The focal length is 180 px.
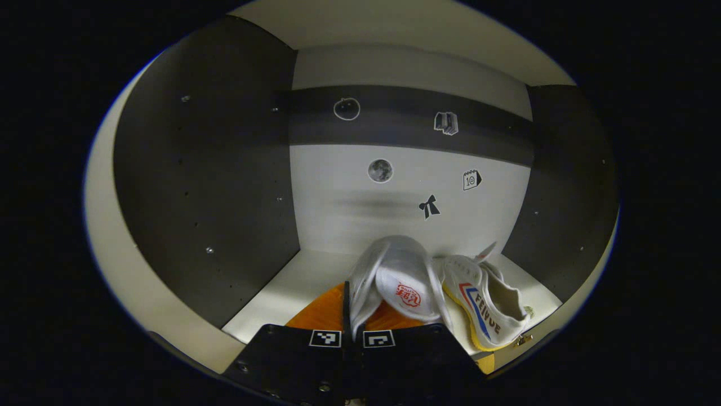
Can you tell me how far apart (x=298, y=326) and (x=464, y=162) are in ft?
0.916

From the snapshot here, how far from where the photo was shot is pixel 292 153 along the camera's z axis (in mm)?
245

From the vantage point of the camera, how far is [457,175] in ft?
0.770

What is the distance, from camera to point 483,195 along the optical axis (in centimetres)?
24.4

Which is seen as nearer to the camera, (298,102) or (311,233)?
(298,102)

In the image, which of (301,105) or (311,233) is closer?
(301,105)

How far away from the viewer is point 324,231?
0.299 metres

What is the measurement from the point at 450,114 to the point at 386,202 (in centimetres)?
17.7

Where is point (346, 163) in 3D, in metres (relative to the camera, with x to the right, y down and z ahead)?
(-0.019, -0.063, 0.244)

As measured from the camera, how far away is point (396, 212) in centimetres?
27.1

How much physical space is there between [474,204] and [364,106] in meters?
0.239

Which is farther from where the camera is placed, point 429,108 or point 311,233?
point 311,233

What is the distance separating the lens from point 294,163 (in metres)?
0.251

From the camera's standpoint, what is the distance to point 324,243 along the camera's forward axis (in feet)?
1.016

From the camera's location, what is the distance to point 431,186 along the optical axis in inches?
9.73

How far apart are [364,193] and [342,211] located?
0.049 meters

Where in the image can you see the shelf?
[282,293]

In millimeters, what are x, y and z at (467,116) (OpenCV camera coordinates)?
(153, -141, 195)
